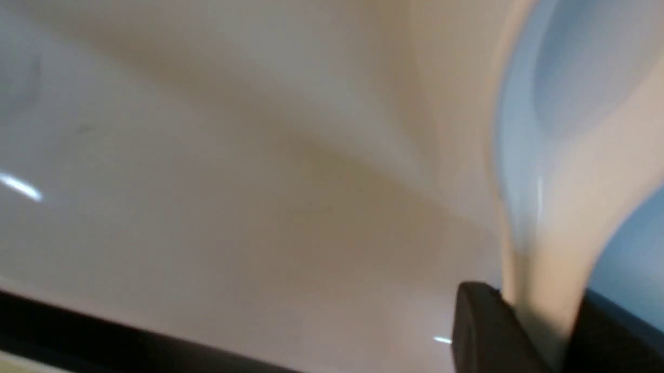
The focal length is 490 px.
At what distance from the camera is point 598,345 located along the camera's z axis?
3.25 inches

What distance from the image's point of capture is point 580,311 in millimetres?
92

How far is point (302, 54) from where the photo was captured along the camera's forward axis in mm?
108

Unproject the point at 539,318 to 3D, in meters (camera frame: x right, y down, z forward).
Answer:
(0.043, 0.027, 0.101)

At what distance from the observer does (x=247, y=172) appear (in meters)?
0.119

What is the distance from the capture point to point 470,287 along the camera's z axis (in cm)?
10.7

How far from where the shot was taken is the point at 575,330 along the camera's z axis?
3.49 inches

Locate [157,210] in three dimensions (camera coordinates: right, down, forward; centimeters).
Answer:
(-4.3, 0.6, 12.2)

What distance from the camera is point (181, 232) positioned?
4.89 inches

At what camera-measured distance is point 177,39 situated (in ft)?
0.348

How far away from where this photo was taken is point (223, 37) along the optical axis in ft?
0.348

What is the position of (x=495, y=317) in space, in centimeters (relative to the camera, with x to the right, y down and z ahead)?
(3.1, 2.4, 9.2)
